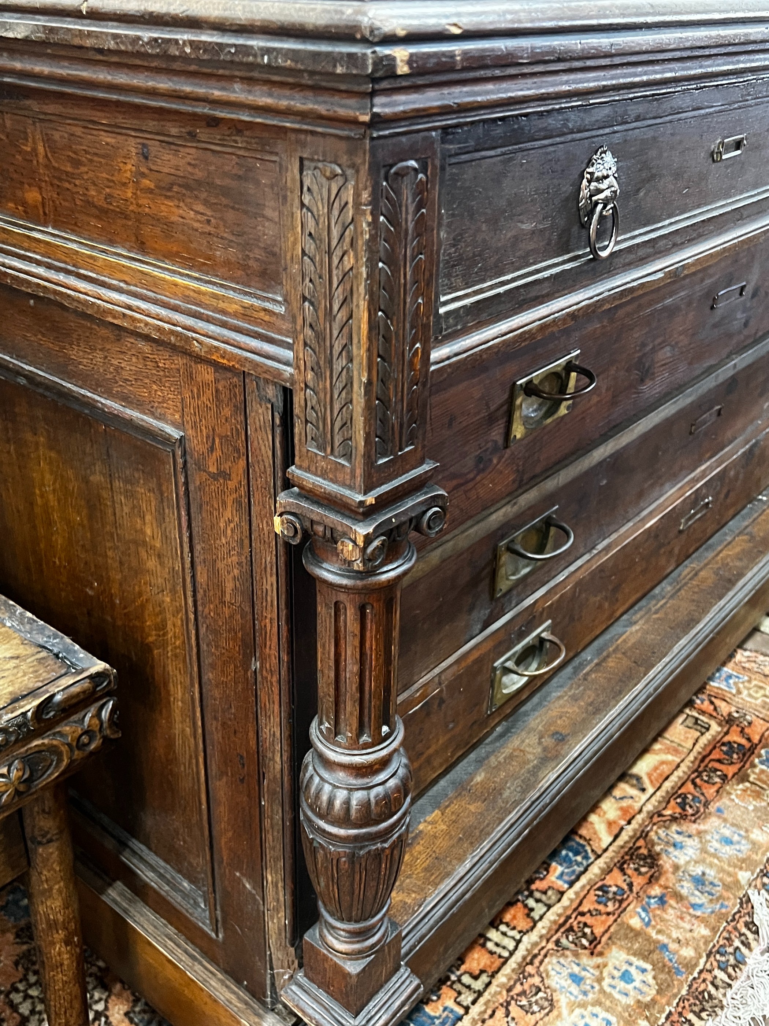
The real width of the bulbous turned base near (355, 837) is roughly 0.091 metres.
The breadth of the carved leaf motif near (326, 308) is about 0.036 metres.
Tip to tip, the acanthus leaf carving near (401, 308) measures about 0.219 metres.
Comparing the metal ring pull near (600, 199) with the carved leaf motif near (326, 308) by longest dimension, the larger is the carved leaf motif.
